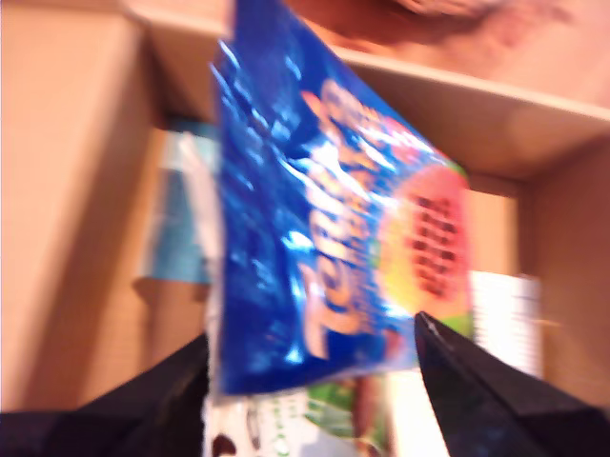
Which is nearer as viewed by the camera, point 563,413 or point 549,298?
point 563,413

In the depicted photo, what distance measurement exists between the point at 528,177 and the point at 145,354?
216 millimetres

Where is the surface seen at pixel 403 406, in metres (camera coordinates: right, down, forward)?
(0.041, 0.076, 0.192)

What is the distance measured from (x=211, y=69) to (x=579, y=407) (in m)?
0.166

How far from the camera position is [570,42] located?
283 mm

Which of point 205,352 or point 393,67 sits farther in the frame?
point 393,67

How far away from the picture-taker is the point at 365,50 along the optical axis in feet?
0.817

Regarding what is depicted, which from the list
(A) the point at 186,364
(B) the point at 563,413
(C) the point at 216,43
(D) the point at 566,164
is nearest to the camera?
(B) the point at 563,413

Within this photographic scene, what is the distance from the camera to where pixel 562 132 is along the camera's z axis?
0.195 meters

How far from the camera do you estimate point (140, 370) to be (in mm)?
182

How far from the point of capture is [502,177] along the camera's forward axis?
24.3 centimetres

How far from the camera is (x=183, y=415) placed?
3.61 inches

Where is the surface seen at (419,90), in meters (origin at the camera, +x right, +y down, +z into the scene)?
(0.044, -0.058, 0.175)

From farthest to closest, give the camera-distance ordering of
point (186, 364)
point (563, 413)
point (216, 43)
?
point (216, 43)
point (186, 364)
point (563, 413)

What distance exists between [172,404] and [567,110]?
0.601ft

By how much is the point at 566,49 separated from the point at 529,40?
27 mm

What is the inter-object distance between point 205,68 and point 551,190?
185 mm

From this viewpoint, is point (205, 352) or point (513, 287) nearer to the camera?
point (205, 352)

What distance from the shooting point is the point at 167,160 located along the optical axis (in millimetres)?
208

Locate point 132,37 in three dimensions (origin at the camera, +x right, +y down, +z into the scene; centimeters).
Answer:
(-6.2, -6.8, 15.0)

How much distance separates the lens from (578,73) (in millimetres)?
276

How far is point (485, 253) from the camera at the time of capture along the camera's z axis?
0.748 feet

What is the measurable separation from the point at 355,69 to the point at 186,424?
0.133 metres
